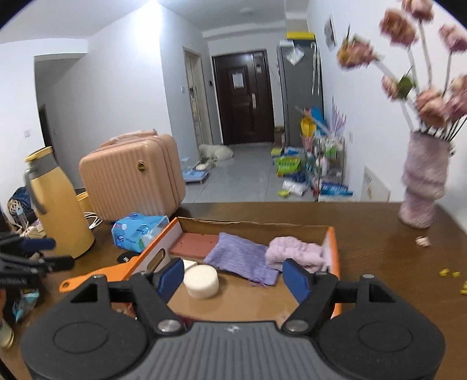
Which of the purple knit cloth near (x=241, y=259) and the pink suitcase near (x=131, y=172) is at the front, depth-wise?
the purple knit cloth
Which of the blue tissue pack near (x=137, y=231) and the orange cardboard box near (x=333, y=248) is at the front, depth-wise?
the orange cardboard box
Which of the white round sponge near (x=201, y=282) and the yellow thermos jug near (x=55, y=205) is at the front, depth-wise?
the white round sponge
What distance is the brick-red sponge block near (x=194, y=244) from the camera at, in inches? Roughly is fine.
about 18 inches
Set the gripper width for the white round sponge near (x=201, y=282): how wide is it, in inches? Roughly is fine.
about 2 inches
